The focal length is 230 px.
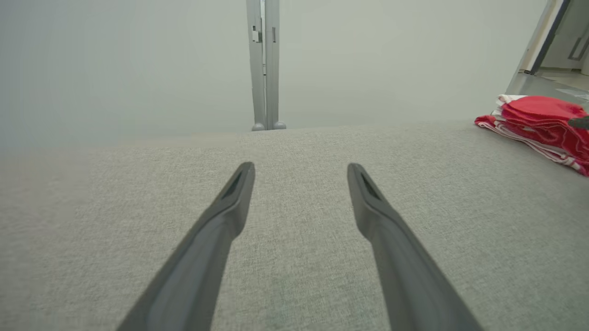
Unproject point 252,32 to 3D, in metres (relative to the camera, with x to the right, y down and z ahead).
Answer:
(-0.105, -0.317, 0.561)

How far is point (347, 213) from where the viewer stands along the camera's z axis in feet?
0.69

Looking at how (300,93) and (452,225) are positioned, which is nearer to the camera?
(452,225)

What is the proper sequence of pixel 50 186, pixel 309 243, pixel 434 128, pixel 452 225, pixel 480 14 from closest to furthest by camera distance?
pixel 309 243, pixel 452 225, pixel 50 186, pixel 434 128, pixel 480 14

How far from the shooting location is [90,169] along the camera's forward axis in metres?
0.26

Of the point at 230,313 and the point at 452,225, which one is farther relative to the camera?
the point at 452,225

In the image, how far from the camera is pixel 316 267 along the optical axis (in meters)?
0.17

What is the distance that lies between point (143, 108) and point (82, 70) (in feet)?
0.49

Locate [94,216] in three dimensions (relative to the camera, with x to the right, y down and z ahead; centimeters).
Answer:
(-18.3, 5.4, 19.8)

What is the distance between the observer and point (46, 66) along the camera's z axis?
0.48 m

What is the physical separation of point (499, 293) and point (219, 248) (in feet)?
0.67

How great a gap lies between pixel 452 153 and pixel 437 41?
0.57m

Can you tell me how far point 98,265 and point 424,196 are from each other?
295 mm

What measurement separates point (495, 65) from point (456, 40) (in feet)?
0.79

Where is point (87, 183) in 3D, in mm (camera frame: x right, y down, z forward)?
(-227, 29, 238)

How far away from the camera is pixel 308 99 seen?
2.275ft

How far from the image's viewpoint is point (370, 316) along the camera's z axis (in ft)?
0.46

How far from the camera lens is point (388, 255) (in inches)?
2.70

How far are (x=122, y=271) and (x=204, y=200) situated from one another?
82 millimetres

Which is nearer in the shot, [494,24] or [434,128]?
[434,128]

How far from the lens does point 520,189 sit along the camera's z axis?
0.25m

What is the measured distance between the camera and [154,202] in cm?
21.5

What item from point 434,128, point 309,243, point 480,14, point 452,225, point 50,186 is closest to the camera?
point 309,243
